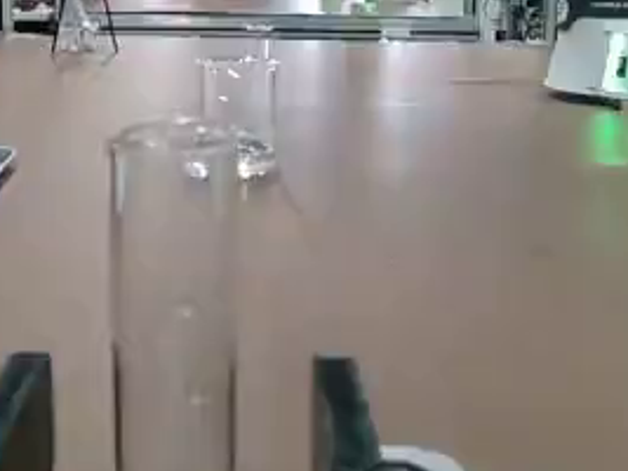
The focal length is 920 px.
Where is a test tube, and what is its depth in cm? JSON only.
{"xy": [175, 231], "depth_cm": 13.2}
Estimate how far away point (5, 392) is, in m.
0.132
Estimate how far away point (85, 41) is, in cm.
173.3
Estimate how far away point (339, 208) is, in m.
0.722
